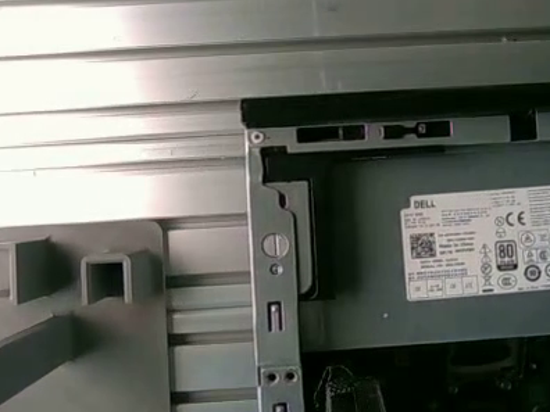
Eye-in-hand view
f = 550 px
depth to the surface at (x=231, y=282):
0.386 m
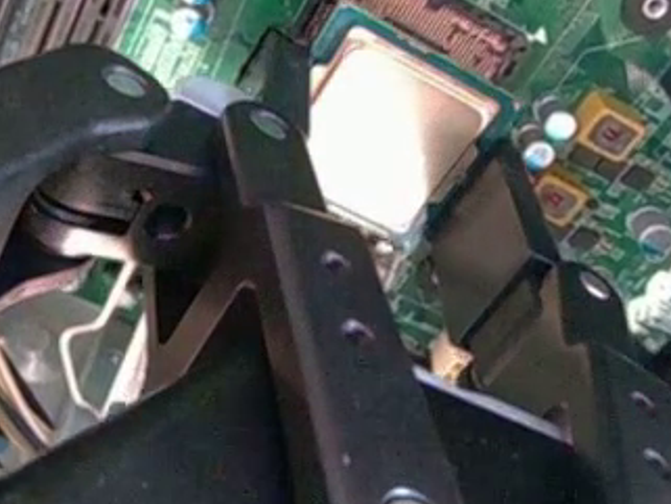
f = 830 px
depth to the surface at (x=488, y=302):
0.132 m
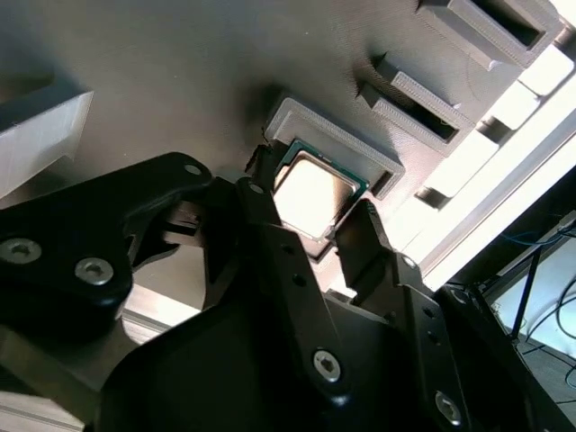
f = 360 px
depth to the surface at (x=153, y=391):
0.054 m
